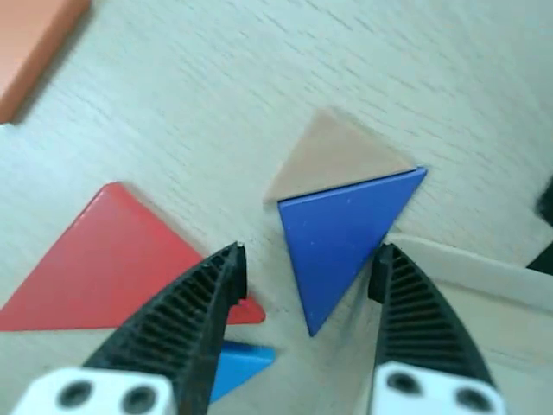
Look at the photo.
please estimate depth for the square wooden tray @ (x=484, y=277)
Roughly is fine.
0.14 m.
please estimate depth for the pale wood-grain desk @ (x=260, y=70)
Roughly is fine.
0.13 m.
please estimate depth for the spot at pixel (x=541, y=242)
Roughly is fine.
0.13 m.
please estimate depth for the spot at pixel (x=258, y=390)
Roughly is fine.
0.15 m.
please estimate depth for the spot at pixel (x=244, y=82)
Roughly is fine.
0.13 m.
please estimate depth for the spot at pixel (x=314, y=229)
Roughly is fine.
0.13 m.
